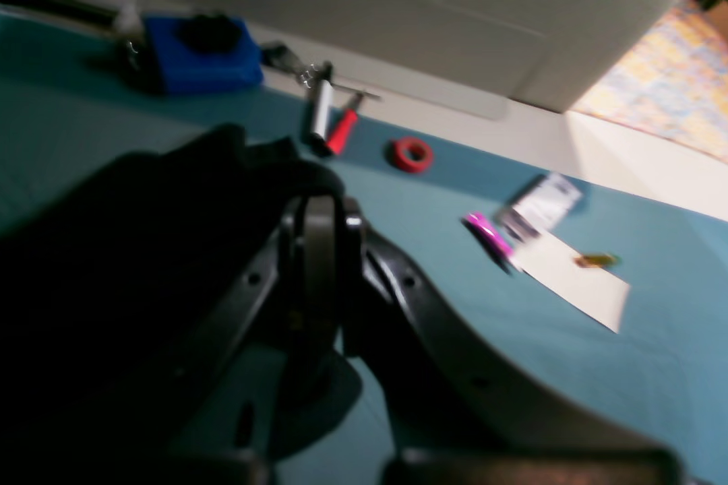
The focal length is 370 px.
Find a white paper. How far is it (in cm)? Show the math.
Pixel: (590, 287)
Opposite edges: (523, 244), (622, 309)
Apparent size = sqrt((622 - 523)^2 + (309 - 244)^2) = 118 px
Real size: about 14.8 cm
Depth = focal length * real size / apparent size = 370 * 14.8 / 118 = 46.4 cm
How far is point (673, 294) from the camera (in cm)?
50.7
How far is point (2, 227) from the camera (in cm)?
30.8
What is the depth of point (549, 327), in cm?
41.8
